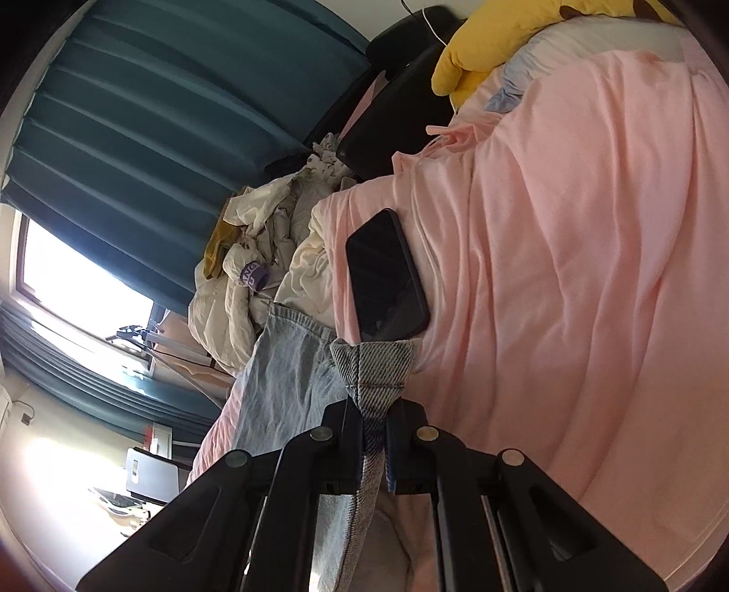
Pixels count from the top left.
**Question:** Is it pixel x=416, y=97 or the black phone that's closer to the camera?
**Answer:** the black phone

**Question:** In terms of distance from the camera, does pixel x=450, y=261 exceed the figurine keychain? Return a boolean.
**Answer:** figurine keychain not visible

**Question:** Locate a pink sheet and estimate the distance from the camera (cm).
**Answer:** x=570, y=273, 14.2 centimeters

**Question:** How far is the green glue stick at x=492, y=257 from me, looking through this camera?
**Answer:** not in this picture

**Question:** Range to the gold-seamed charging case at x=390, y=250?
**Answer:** no gold-seamed charging case in view

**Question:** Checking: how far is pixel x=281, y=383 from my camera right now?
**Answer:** 38.3 centimeters

